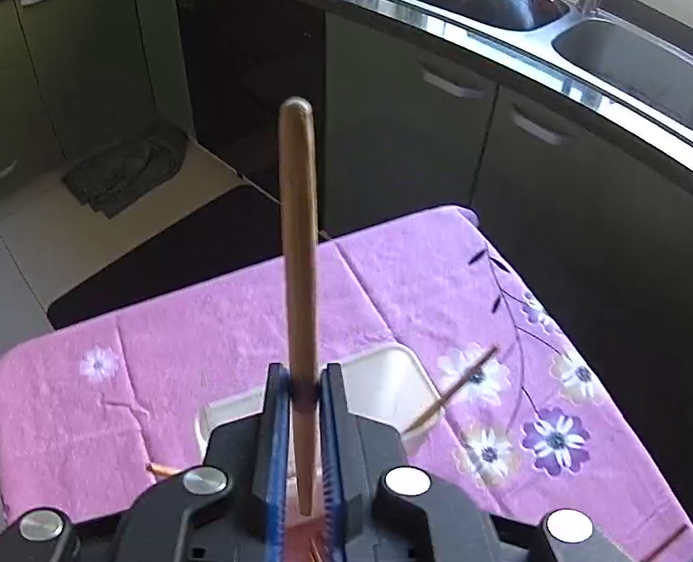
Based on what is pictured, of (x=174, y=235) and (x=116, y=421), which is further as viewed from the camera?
(x=174, y=235)

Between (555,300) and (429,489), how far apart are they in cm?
97.7

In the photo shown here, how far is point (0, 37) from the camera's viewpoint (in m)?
1.17

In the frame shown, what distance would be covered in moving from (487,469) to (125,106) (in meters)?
1.76

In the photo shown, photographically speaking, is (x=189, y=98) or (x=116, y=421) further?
(x=189, y=98)

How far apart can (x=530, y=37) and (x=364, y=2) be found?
0.32m

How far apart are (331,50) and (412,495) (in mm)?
1064

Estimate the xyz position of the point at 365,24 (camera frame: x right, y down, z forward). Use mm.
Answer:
(42, -481, 896)

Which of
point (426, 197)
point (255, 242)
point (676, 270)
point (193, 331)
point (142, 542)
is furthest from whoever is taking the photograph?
point (255, 242)

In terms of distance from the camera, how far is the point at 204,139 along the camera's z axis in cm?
167.1

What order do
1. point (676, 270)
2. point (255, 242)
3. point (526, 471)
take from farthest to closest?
point (255, 242) → point (676, 270) → point (526, 471)

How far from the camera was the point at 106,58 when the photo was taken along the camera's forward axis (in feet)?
4.95

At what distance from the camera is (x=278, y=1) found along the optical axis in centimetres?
101.6

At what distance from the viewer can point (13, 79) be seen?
1286mm

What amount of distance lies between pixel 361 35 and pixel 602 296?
66.5 cm

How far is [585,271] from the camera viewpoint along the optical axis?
2.863 feet

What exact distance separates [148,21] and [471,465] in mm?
1630

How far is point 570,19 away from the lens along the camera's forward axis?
90.8cm

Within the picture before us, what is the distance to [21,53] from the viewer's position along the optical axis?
125.3cm

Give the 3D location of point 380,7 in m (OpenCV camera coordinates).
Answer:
(0.071, -0.505, 0.870)

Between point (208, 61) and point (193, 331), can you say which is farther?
point (208, 61)

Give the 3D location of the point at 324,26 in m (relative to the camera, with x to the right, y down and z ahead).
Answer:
(-0.038, -0.521, 0.979)

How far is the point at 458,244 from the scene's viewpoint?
0.61m
